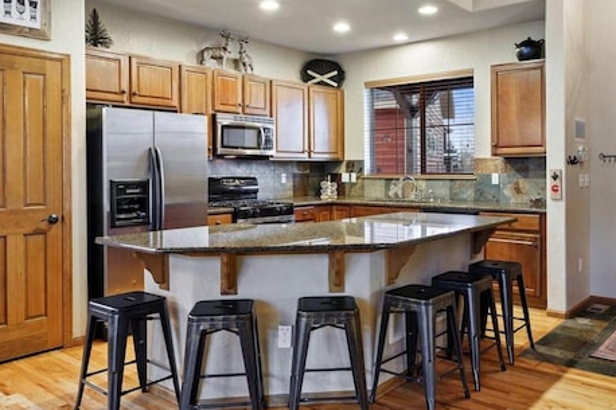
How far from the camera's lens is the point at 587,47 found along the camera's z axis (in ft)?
15.8

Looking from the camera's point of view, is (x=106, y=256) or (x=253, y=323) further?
(x=106, y=256)

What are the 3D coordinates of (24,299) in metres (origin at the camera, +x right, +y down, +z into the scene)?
(-1.87, 0.62, 3.89)

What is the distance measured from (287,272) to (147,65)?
105 inches

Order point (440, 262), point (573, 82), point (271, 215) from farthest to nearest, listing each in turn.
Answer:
1. point (271, 215)
2. point (573, 82)
3. point (440, 262)

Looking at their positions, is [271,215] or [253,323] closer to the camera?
[253,323]

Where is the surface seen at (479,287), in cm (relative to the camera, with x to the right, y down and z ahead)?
(99, 47, 316)

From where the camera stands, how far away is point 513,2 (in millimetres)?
4510

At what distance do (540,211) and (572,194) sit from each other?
303 millimetres

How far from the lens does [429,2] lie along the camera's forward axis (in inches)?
176

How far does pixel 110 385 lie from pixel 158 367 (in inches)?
20.1

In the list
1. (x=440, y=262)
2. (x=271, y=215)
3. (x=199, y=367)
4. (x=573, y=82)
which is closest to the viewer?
(x=199, y=367)

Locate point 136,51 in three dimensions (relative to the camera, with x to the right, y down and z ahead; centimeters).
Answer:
(-152, -137, 501)

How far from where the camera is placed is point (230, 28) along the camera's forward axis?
554 cm

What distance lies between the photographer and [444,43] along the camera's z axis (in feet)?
18.9

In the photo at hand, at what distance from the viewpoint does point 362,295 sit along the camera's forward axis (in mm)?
2968

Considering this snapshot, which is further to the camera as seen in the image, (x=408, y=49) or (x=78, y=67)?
(x=408, y=49)

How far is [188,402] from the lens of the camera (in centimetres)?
257

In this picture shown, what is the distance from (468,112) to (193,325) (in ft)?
13.5

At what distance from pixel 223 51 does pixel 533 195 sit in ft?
10.9

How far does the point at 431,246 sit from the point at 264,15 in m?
2.76

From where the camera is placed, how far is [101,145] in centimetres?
411

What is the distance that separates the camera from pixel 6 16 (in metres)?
3.67
